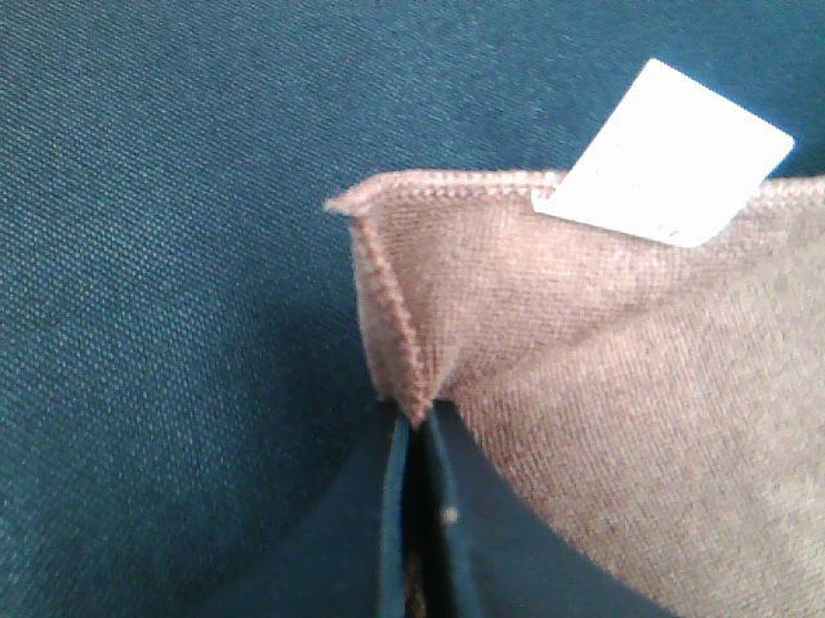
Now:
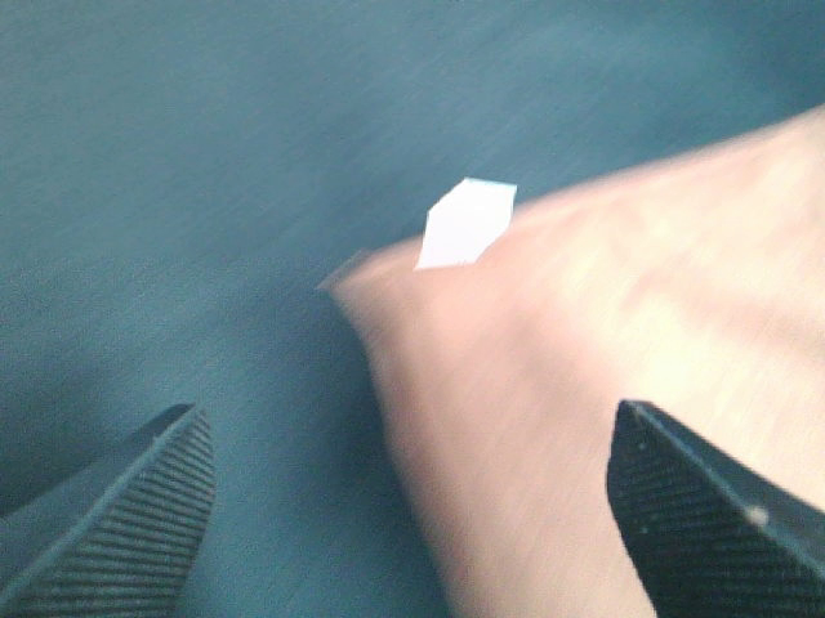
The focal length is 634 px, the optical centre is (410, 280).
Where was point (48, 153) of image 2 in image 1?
out of view
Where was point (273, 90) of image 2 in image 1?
out of view
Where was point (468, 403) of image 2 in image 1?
hidden
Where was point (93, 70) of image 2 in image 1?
out of view
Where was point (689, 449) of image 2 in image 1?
on the gripper
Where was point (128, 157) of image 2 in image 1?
out of view
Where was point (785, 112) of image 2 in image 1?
out of view
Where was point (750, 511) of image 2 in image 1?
on the gripper
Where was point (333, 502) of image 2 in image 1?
out of view
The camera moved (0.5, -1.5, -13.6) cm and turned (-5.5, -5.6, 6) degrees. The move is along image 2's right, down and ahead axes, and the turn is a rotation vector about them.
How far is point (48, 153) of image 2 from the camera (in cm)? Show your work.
Same point in image 1: out of view, so can't triangulate
Estimated depth ~ 35.6 cm
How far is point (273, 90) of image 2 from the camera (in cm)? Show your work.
Same point in image 1: out of view, so can't triangulate
Estimated depth ~ 36.5 cm
